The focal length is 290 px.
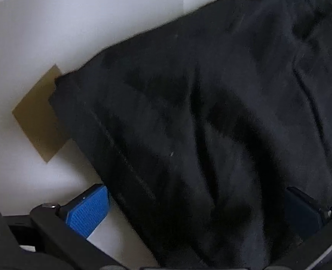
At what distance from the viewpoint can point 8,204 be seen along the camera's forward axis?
0.522ft

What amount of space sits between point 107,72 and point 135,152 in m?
0.051

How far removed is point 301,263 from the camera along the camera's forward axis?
62mm

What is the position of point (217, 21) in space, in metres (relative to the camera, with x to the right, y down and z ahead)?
(0.033, -0.074, 0.172)

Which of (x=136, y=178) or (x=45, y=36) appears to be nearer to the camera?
(x=136, y=178)

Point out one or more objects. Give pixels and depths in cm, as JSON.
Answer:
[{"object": "black garment", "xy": [269, 85], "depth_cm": 16.6}]

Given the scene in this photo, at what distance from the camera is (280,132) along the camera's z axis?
16.0 cm

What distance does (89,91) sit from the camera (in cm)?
16.1

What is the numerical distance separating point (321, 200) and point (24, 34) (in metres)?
0.230

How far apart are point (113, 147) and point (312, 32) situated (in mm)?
152

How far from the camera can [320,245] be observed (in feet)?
0.225

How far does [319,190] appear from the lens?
158 millimetres

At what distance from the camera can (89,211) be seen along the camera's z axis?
12.2 centimetres

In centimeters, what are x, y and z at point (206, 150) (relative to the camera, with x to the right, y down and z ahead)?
(2.2, 0.9, 15.9)

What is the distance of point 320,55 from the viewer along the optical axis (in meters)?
0.169

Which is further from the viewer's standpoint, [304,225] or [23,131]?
[23,131]

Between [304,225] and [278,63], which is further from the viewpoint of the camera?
[278,63]
